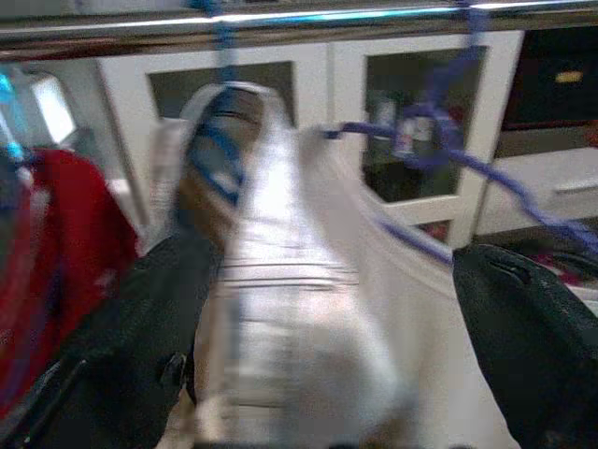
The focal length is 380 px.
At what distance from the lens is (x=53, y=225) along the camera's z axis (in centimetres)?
28.2

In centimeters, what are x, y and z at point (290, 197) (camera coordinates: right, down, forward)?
(-0.6, -1.3, 18.1)

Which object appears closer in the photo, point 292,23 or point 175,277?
point 175,277

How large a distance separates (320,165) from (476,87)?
23.05 inches

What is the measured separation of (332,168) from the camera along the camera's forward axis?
1.050 ft

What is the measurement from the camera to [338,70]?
653 millimetres

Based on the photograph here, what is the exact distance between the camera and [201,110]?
0.199m

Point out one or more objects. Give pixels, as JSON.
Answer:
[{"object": "blue hanger", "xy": [220, 151]}, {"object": "purple hanger", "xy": [486, 168]}]

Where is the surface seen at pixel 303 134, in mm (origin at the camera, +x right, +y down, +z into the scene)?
(0, -78, 327)

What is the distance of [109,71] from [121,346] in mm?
625

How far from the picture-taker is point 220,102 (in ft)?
0.656

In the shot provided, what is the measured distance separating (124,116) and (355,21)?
52.6 centimetres

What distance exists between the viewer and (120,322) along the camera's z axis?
0.064 metres

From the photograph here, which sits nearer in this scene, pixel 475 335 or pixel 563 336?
pixel 563 336

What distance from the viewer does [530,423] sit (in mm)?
75

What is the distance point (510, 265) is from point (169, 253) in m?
0.075

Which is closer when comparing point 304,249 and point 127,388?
point 127,388

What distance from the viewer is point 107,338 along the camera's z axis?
0.201 ft
